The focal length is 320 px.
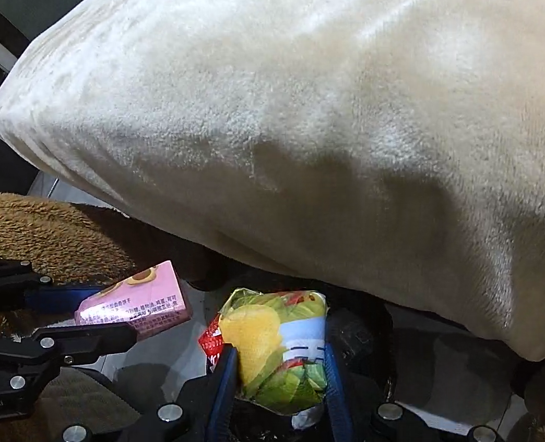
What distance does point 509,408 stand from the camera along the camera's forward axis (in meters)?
0.336

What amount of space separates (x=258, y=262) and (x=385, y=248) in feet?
0.392

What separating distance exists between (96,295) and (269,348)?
112mm

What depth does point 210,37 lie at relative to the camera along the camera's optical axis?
12.3 cm

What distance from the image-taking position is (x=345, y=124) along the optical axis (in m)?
0.096

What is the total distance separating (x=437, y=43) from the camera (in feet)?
0.276

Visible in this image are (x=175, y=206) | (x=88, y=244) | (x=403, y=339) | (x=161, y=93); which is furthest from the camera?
(x=403, y=339)

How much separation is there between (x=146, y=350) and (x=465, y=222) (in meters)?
0.667

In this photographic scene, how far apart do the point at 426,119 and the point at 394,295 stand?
0.446 feet

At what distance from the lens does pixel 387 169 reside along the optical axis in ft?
0.313

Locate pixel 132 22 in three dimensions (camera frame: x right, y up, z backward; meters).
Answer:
(-0.087, 0.131, -0.163)

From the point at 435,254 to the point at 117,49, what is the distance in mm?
200

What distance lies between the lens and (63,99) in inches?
6.73

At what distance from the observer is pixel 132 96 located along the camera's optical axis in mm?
141

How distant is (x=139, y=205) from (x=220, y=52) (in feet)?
0.457

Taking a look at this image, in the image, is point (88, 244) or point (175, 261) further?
point (175, 261)

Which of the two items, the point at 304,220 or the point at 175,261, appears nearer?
the point at 304,220

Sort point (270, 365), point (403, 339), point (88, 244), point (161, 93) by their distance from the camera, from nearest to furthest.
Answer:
point (270, 365) < point (161, 93) < point (88, 244) < point (403, 339)

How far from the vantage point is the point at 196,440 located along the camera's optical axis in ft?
0.208

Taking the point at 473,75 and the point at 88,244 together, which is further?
the point at 88,244

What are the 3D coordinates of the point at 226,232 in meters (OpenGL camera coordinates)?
(-0.029, -0.007, -0.203)

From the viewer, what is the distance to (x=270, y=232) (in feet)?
0.576

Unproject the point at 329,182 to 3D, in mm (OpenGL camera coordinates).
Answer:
(20, 14, -113)
